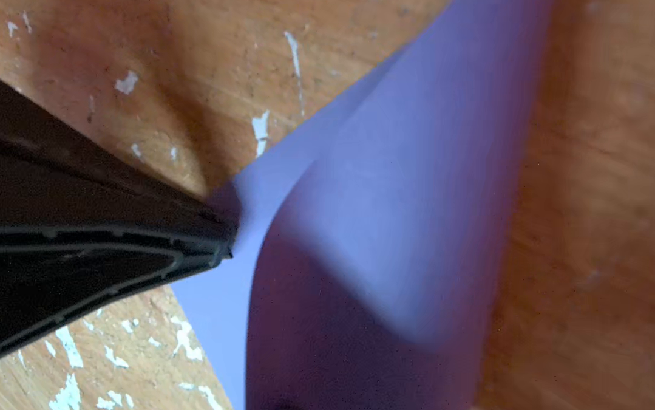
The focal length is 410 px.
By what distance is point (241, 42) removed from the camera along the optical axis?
0.10 metres

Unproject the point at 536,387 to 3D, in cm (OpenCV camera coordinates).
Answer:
(4.5, 3.7, 9.8)

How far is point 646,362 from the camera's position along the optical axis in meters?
0.09

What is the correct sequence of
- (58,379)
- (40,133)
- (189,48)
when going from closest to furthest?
(40,133) < (189,48) < (58,379)

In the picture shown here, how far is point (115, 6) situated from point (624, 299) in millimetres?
147

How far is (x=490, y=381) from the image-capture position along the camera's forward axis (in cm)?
10.1

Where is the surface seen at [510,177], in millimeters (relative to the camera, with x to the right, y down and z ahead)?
(35, -5, 87)

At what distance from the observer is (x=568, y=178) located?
0.09m

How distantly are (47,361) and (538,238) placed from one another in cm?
21.7

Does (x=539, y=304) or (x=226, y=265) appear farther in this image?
(x=226, y=265)

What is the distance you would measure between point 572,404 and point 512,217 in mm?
40

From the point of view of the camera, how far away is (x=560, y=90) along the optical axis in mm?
83

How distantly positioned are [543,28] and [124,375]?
6.97 inches

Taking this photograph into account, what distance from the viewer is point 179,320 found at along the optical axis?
140 millimetres

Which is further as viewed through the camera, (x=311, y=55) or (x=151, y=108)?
(x=151, y=108)

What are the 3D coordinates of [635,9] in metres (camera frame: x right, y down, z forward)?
(0.051, -0.030, 0.077)

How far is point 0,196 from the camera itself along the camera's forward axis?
2.79 inches

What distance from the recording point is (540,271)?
0.09 m

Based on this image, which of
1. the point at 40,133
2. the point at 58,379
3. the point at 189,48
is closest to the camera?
the point at 40,133

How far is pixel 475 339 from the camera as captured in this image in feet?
0.32

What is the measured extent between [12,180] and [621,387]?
0.13m

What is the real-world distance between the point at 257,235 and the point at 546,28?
0.08 m

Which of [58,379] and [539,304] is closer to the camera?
[539,304]
